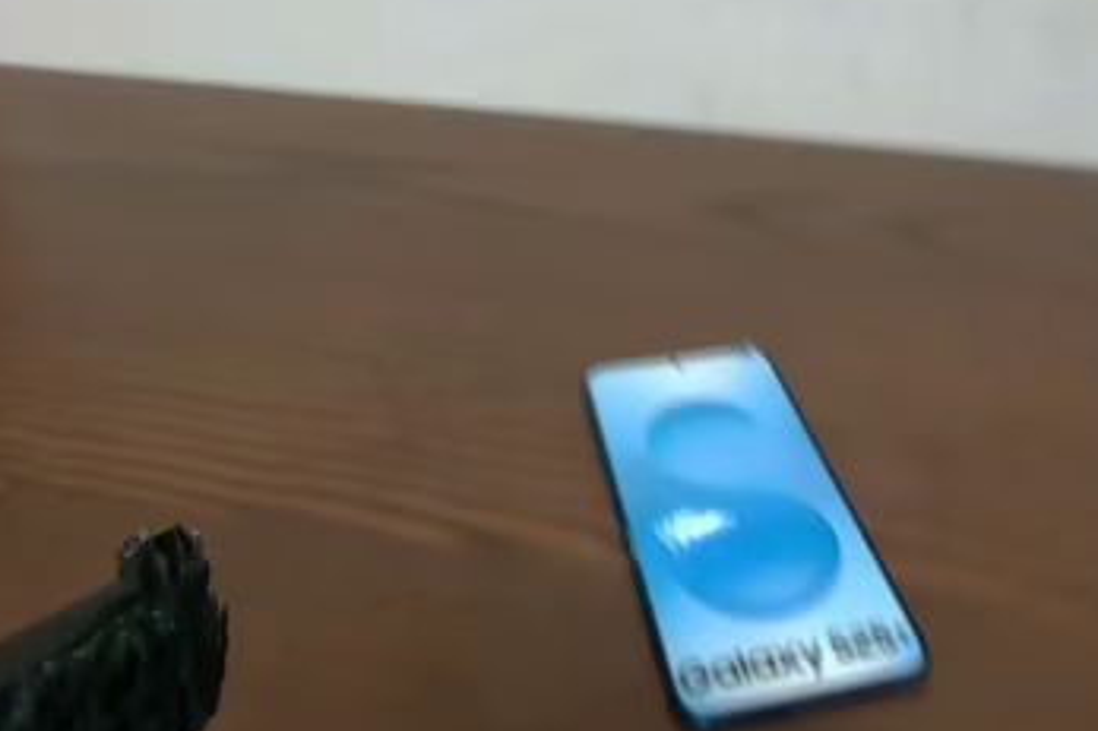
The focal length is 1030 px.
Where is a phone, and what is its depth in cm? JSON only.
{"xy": [776, 606], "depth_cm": 30.0}
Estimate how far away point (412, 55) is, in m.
0.620
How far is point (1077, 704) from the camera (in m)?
0.286
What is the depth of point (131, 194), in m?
0.517
